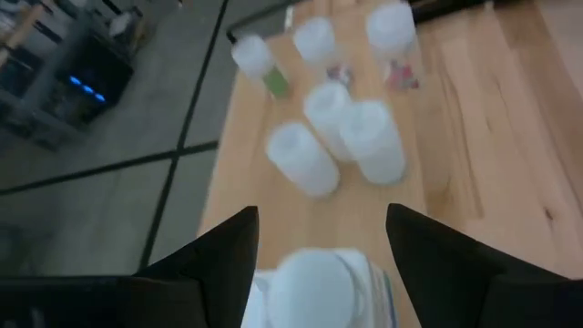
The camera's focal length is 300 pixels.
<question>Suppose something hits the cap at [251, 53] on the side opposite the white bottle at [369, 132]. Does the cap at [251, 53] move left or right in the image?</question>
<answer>right</answer>
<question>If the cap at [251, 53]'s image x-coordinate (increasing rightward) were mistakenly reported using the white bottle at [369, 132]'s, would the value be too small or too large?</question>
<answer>too large</answer>
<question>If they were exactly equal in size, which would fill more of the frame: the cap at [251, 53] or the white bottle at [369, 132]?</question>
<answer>the white bottle</answer>
